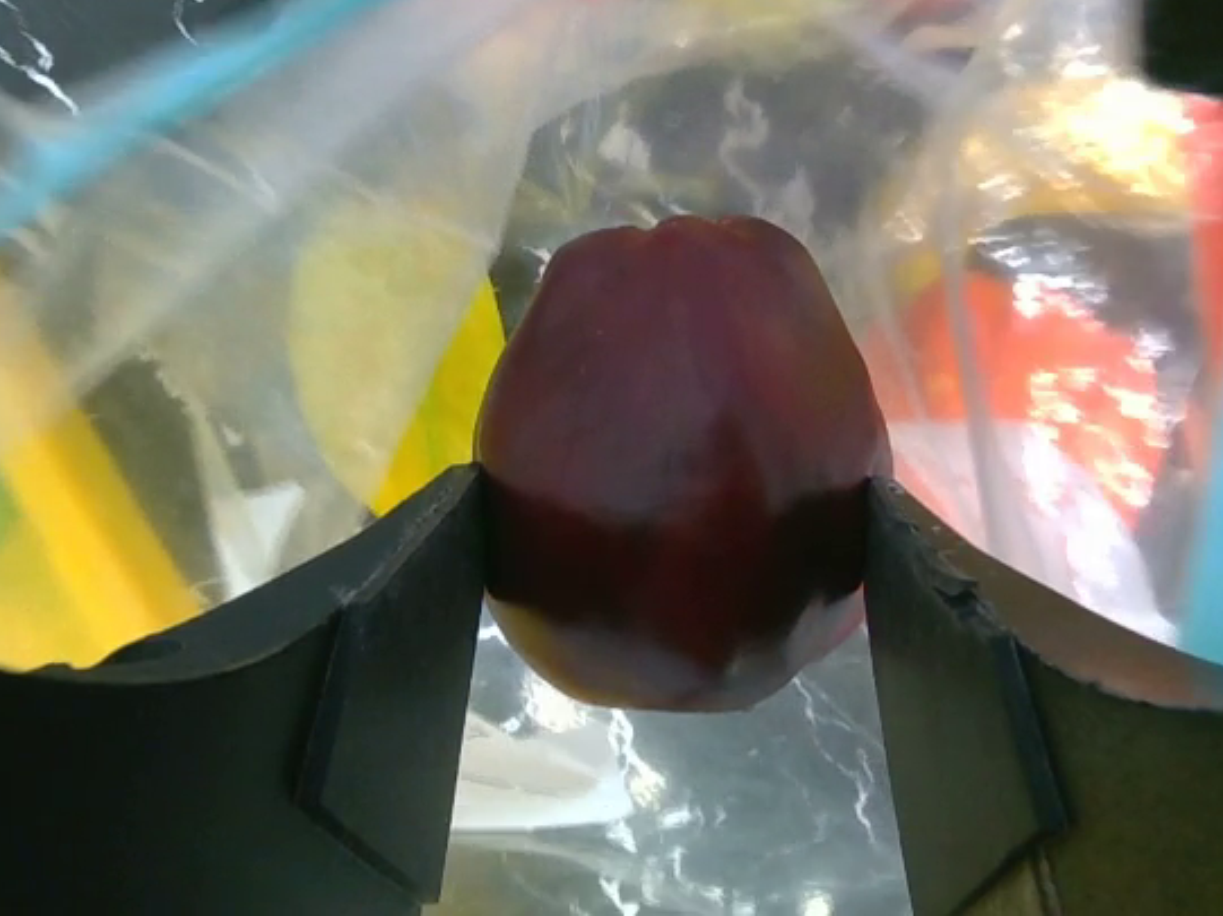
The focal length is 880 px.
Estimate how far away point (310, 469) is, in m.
0.281
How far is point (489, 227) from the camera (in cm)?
28.6
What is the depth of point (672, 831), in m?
0.320
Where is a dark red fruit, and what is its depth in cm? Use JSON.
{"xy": [683, 439], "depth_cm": 12.0}
